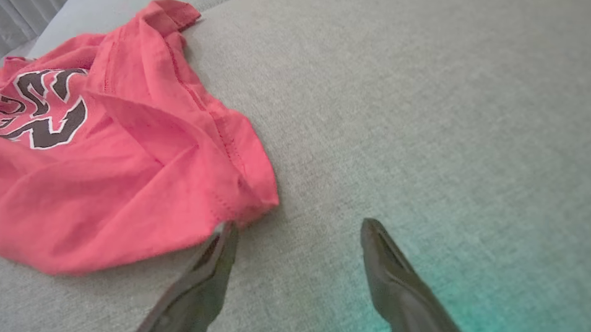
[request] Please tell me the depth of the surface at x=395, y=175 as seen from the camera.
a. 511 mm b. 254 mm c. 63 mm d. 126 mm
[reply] d
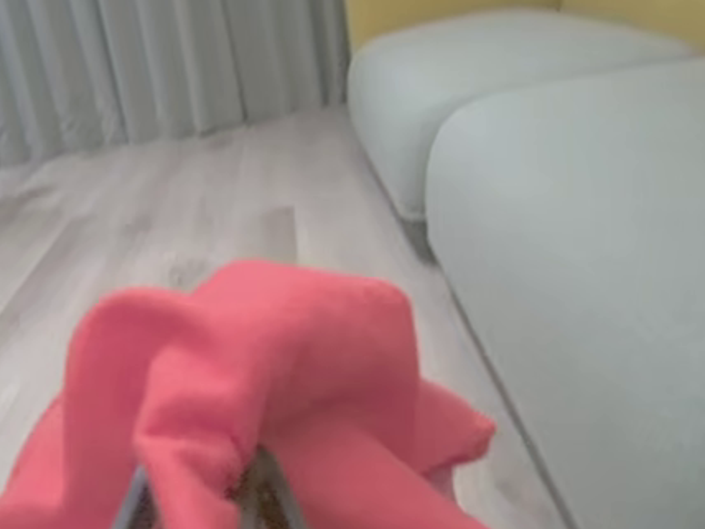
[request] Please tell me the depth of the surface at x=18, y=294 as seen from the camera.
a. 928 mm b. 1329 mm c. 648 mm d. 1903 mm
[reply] d
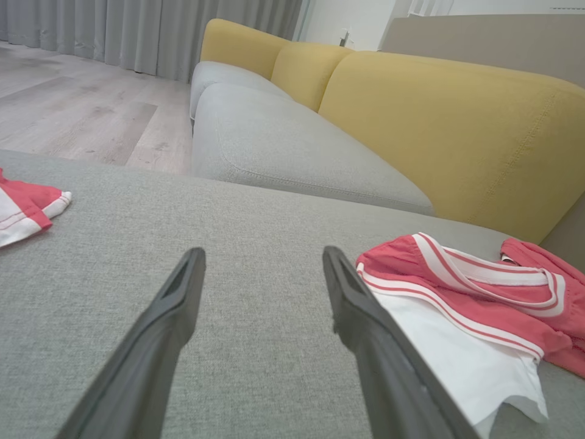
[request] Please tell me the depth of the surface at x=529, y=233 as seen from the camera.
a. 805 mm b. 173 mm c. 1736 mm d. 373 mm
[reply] a
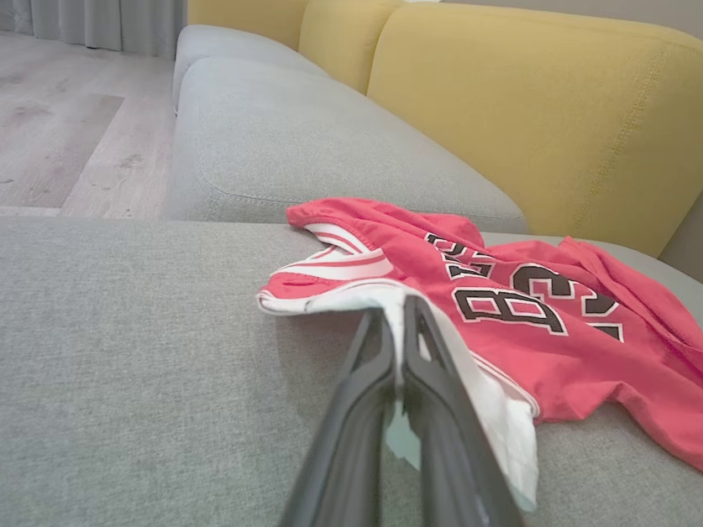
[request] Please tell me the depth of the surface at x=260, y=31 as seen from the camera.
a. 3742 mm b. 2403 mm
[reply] b
